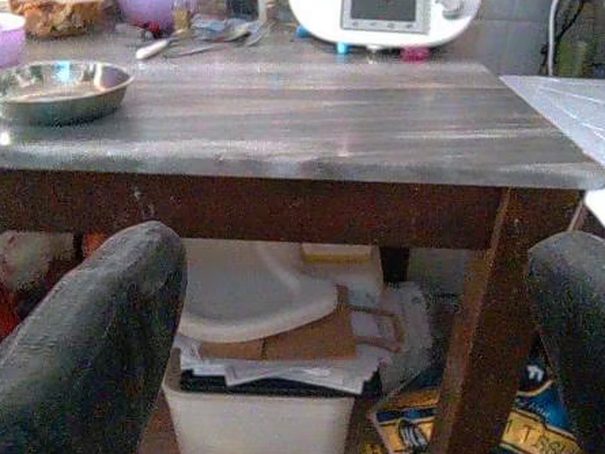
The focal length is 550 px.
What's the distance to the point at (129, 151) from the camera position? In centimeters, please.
It's roughly 42.0 cm from the lens.
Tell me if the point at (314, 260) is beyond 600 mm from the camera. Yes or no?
Yes
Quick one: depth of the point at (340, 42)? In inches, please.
Roughly 29.2 in.
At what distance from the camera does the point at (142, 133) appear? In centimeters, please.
The depth is 45.3 cm.
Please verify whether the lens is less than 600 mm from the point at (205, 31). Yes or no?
No
